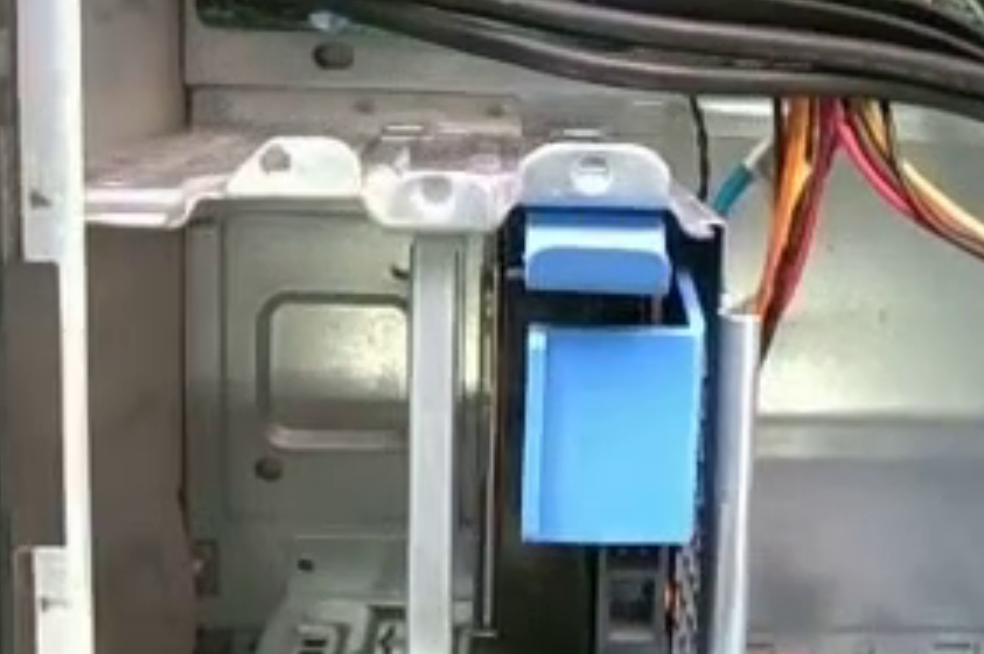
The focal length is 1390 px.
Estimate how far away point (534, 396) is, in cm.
16.2
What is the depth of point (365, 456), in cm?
32.2
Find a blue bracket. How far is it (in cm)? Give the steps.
Location: (614, 393)
Edge pixels: (614, 215), (614, 543)
Apparent size = 543 - 215 = 328 px
Real size ≈ 4.0 cm
Depth = focal length × real size / apparent size = 1390 × 4.0 / 328 = 17.0 cm
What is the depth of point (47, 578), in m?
0.15
